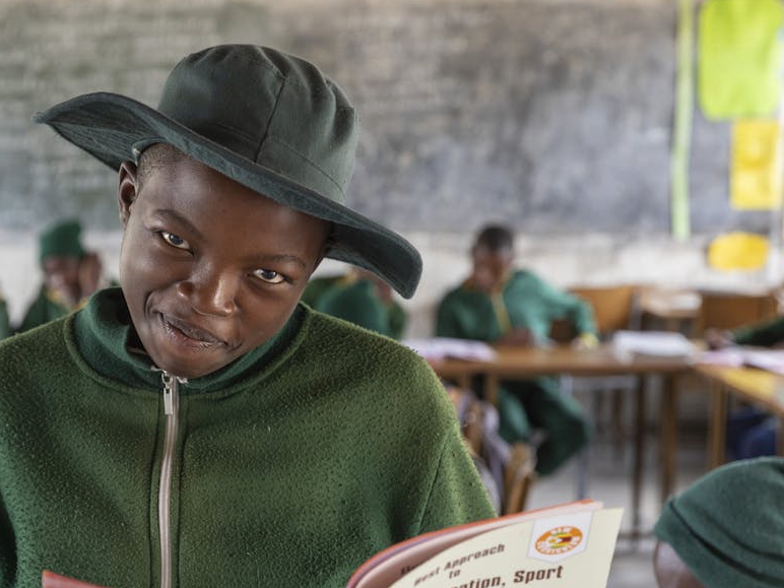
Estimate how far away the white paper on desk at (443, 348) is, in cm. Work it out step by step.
Endpoints: (409, 348), (493, 349)
True size: about 33.8 cm
Size in the image = sqrt((493 - 409)^2 + (349 - 348)^2) = 84 px
Focal length: about 1290 px
Depth = focal length * true size / size in the image = 1290 * 33.8 / 84 = 519.1 cm
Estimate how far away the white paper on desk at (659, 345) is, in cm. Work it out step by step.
Endpoints: (611, 342), (696, 346)
True size: about 35.0 cm
Size in the image = sqrt((696 - 611)^2 + (346 - 342)^2) = 85 px
Depth = focal length * true size / size in the image = 1290 * 35.0 / 85 = 531.2 cm
